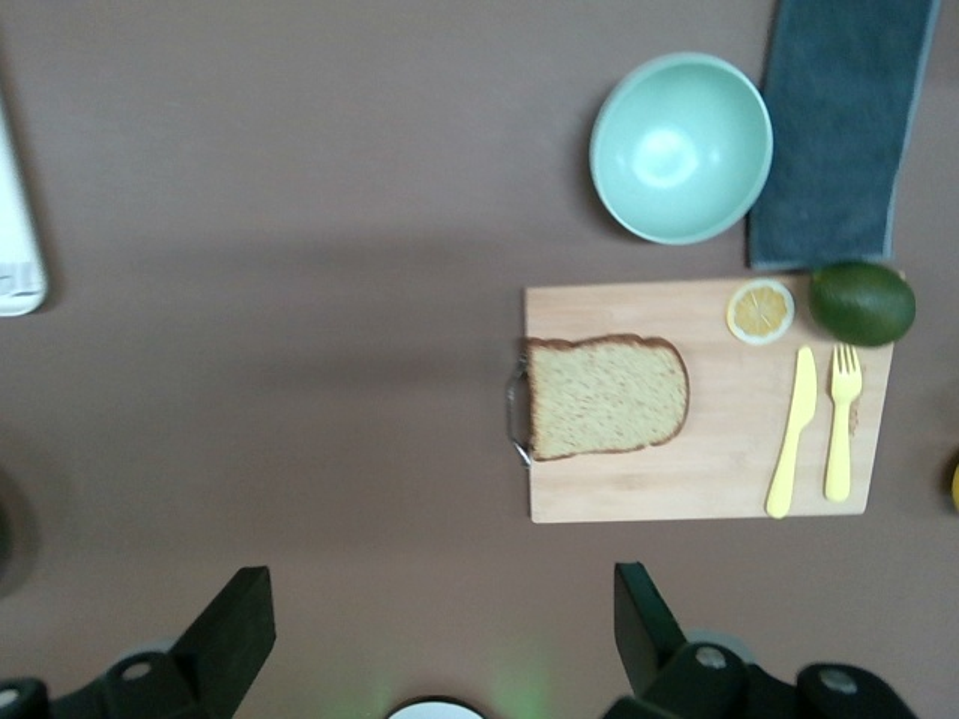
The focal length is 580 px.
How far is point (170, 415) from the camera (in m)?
0.564
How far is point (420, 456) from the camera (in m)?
0.569
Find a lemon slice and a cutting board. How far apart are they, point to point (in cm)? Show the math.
Lemon slice: pixel (760, 310), depth ~ 50.7 cm
Cutting board: pixel (711, 472), depth ~ 55.7 cm
Gap in the image plane ~ 15.4 cm
Depth gap = 55.7 - 50.7 = 5.0 cm
Distance = sqrt(gap in the image plane**2 + depth gap**2) = sqrt(15.4**2 + 5.0**2) = 16.2 cm
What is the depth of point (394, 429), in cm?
56.1
